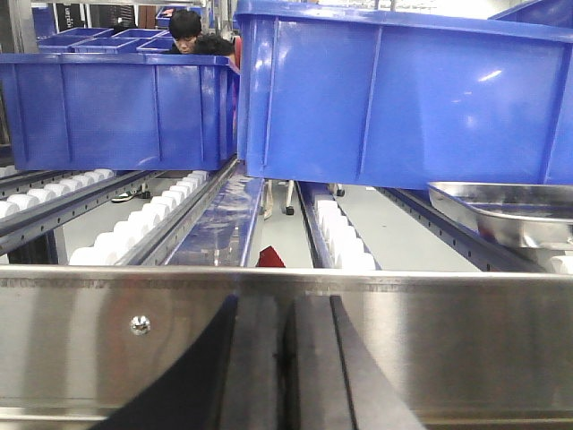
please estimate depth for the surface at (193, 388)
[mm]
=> 72
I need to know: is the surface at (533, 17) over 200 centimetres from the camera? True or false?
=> False
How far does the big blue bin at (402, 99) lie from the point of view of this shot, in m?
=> 0.448
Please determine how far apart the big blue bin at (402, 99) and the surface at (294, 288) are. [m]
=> 0.304
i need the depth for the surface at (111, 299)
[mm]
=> 199
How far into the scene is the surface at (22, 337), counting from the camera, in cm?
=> 20.4
